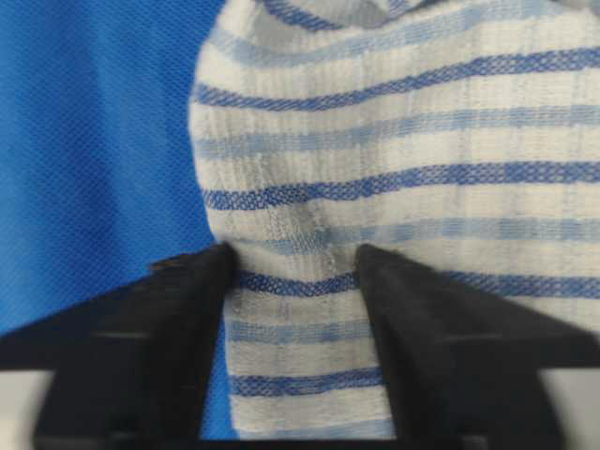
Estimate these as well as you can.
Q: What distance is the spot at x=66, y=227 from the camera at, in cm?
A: Around 15.8cm.
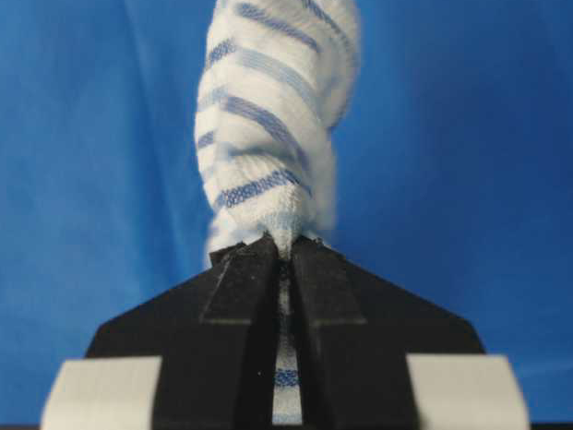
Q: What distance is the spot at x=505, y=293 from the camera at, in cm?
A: Around 34.7cm.
